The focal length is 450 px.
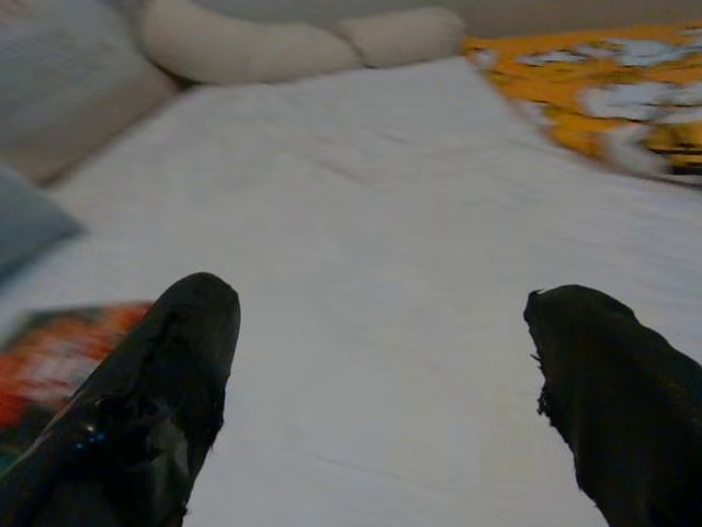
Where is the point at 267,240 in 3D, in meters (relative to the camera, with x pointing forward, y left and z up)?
(0.488, 0.091, 0.021)

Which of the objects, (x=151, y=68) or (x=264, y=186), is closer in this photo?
(x=264, y=186)

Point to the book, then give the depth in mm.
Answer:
(54, 350), 365 mm

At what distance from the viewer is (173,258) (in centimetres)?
47.8

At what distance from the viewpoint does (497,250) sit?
0.429 metres

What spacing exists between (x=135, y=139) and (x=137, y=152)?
0.055 m

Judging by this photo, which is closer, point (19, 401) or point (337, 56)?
point (19, 401)

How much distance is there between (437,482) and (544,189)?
370mm

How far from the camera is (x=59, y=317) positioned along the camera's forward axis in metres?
0.400

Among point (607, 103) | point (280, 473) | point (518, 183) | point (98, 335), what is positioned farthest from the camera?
point (607, 103)

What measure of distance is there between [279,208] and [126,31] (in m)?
0.713

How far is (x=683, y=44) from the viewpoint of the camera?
879mm

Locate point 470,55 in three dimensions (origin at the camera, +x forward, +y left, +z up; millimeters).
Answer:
(1005, -271, 464)

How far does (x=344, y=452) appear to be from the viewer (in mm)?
280

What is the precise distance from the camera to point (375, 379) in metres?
0.322

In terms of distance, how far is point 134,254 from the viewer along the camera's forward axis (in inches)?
19.45

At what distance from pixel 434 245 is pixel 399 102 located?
0.473 meters

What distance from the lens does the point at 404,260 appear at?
1.418ft
